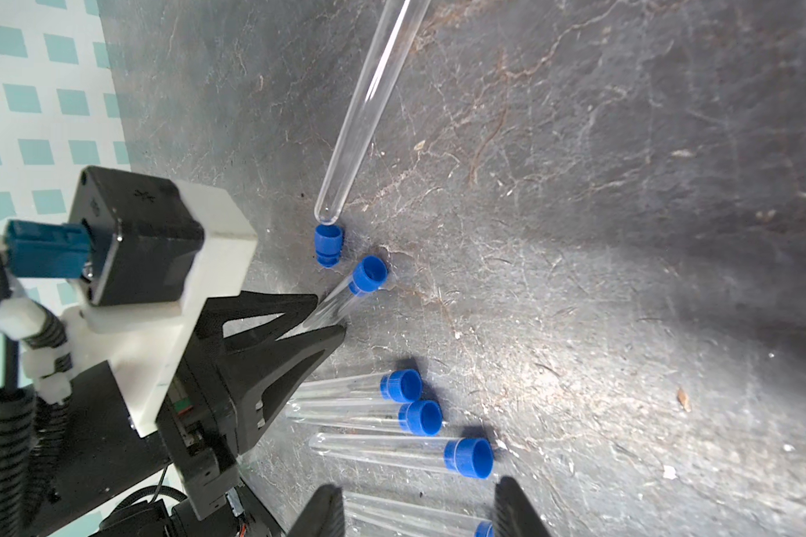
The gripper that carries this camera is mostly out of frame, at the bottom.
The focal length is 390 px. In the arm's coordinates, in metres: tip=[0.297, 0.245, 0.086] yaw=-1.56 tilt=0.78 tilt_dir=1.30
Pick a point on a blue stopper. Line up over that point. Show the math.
Blue stopper: at (327, 233)
Where the gripper would land: (555, 396)
Error right in the image ≈ -0.131 m
Error up in the image ≈ 0.047 m
Image right, in the arm's axes = (cos(yaw), sin(yaw)) = (cos(-1.56), sin(-1.56)) = (0.011, -1.000)
Image up, in the arm's axes = (-sin(yaw), cos(yaw)) = (1.000, 0.011)
Move = error right · image right + error up · image up = -0.131 · (0.011, -1.000) + 0.047 · (1.000, 0.011) = (0.046, 0.132) m
New position = tip + move = (0.297, 0.245) + (0.046, 0.132) = (0.343, 0.377) m
Length of the move = √(0.046² + 0.132²) = 0.140 m
Lined up to begin with (within 0.02 m)? 0.140 ≥ 0.02, so no
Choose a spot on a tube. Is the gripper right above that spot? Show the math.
Tube: at (409, 10)
Where the gripper would land: (555, 396)
Error right in the image ≈ -0.073 m
Error up in the image ≈ 0.136 m
Image right, in the arm's axes = (cos(yaw), sin(yaw)) = (cos(-1.56), sin(-1.56)) = (0.011, -1.000)
Image up, in the arm's axes = (-sin(yaw), cos(yaw)) = (1.000, 0.011)
Move = error right · image right + error up · image up = -0.073 · (0.011, -1.000) + 0.136 · (1.000, 0.011) = (0.135, 0.074) m
New position = tip + move = (0.297, 0.245) + (0.135, 0.074) = (0.432, 0.319) m
Length of the move = √(0.135² + 0.074²) = 0.154 m
Lined up (within 0.02 m)? 0.154 ≥ 0.02, so no
